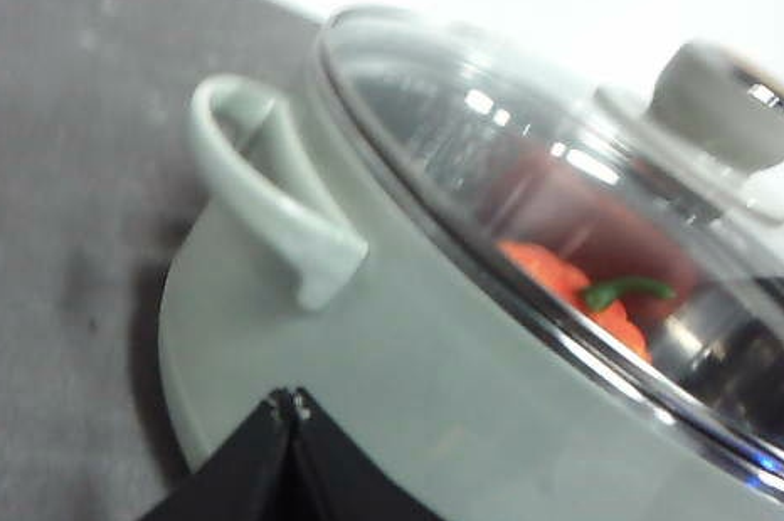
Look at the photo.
the steamer @ x=409, y=375 forward offset from the jaw tips along the gripper's pointing direction: 51 mm
the steamer @ x=409, y=375 left/right from fingers: Right: 30 mm
